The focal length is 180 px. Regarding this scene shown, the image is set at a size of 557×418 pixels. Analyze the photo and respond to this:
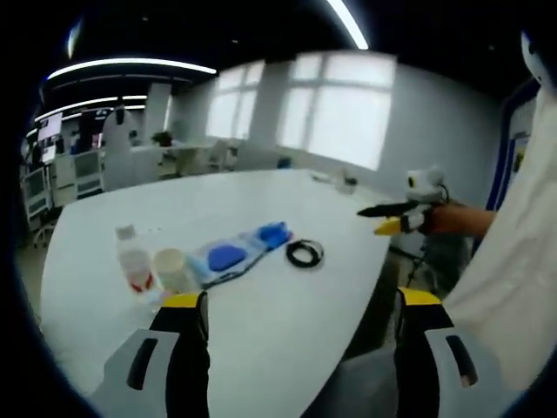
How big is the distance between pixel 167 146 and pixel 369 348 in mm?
3957

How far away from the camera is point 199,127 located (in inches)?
155.37

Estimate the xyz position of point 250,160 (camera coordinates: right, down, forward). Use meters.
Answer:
(-0.540, -0.623, 2.014)

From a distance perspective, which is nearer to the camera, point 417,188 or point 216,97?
point 417,188

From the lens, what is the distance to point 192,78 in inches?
136.57

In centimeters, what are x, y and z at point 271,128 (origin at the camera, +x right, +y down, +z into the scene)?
(-43.3, -147.8, 290.2)

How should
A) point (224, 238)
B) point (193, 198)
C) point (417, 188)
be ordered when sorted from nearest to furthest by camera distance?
point (417, 188) < point (224, 238) < point (193, 198)

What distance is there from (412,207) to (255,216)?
1.822 feet

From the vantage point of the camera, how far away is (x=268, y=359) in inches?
9.02

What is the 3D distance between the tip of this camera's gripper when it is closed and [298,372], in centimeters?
21.7

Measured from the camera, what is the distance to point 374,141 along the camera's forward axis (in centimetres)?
214.3

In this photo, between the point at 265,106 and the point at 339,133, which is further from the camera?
the point at 265,106

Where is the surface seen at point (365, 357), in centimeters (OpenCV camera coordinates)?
(12.1, 25.4, 24.2)

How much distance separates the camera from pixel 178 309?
71mm

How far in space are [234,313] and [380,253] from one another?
1.750 ft

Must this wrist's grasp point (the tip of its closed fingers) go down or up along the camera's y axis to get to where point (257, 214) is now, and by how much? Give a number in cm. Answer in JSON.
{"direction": "up", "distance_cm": 5.2}

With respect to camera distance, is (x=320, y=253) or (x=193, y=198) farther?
(x=193, y=198)

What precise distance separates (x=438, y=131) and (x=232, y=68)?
4.20 meters

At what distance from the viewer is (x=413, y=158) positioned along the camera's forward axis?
1.92 metres

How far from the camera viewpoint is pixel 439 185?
0.934 feet

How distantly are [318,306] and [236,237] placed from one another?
0.31 metres

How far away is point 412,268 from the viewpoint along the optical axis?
193.6 centimetres

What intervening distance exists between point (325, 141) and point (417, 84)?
5.342ft

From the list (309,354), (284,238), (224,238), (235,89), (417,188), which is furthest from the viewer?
(235,89)

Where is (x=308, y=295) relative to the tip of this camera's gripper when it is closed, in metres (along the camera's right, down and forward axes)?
(0.028, 0.130, 0.263)

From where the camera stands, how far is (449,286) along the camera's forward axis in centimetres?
141.4

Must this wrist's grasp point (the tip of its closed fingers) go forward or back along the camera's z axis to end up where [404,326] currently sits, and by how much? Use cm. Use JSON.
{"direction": "back", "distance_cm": 5.8}
